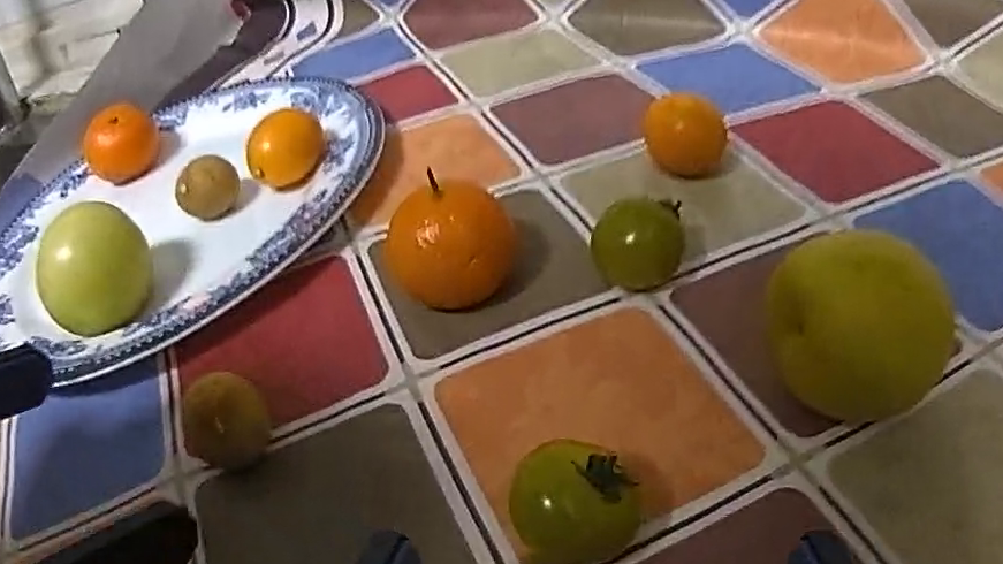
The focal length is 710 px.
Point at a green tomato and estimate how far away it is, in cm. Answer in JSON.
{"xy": [574, 503], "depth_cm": 14.5}
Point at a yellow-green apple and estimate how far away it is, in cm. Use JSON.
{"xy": [861, 325], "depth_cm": 15.5}
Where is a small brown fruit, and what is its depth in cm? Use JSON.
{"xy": [228, 417], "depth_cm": 16.9}
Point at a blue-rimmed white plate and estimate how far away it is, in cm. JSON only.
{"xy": [352, 135], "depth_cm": 28.4}
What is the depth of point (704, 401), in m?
0.19
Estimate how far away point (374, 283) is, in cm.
23.2
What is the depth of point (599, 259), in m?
0.22
